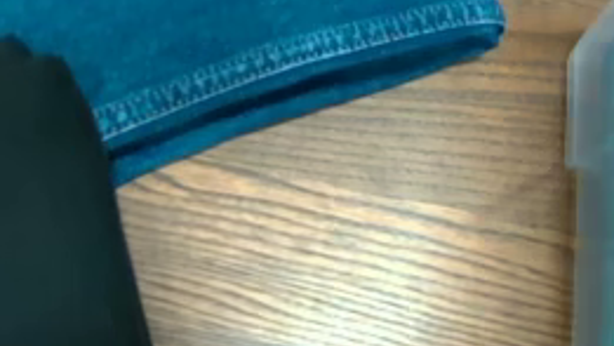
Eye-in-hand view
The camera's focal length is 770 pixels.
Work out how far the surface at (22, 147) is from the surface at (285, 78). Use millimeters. Around 102 mm.
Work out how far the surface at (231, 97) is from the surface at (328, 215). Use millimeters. Around 71 mm.
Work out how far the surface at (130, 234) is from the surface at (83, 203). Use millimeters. Around 59 mm.
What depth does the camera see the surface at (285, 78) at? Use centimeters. Depth: 30.6 cm.
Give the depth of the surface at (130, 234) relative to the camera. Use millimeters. About 325 mm from the camera.
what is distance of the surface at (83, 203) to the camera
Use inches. Depth: 10.5 in.
